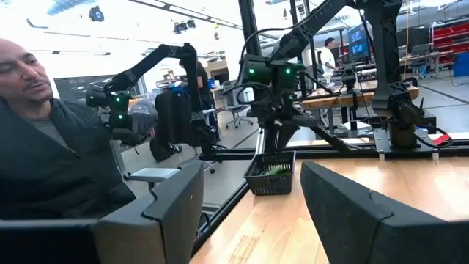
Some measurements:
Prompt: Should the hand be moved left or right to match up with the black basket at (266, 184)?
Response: Right, I think.

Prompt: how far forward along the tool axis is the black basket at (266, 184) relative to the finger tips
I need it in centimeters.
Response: Approximately 35.2 cm.

